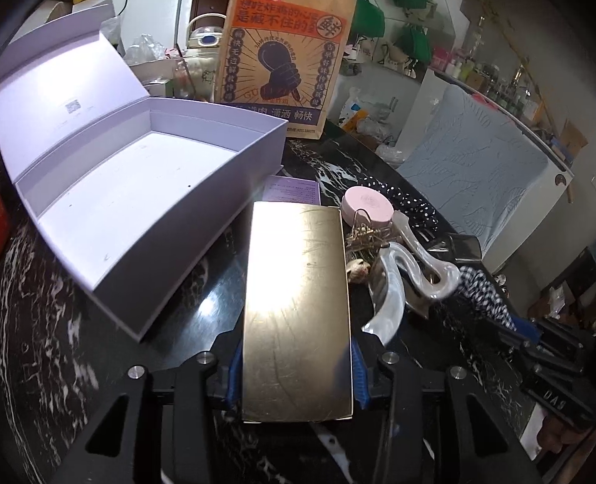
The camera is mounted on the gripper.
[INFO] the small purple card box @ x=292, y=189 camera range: 209 millimeters
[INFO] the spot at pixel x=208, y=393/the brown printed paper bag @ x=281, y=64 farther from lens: the brown printed paper bag @ x=281, y=64
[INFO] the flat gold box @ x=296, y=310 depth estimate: 90 millimeters
